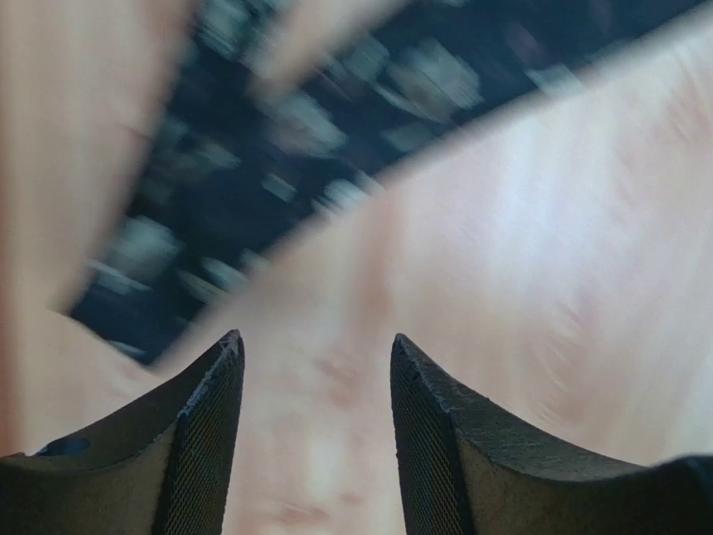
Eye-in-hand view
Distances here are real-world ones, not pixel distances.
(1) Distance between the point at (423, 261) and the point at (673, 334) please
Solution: 0.115 m or so.
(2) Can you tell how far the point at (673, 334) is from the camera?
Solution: Around 0.245 m.
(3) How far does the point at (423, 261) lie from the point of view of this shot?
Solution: I'd say 0.234 m.
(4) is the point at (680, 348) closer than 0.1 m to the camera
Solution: No.
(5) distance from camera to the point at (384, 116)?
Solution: 0.215 m, roughly.
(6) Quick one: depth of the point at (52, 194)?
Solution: Estimated at 0.225 m.
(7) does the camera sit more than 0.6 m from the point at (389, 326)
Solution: No.
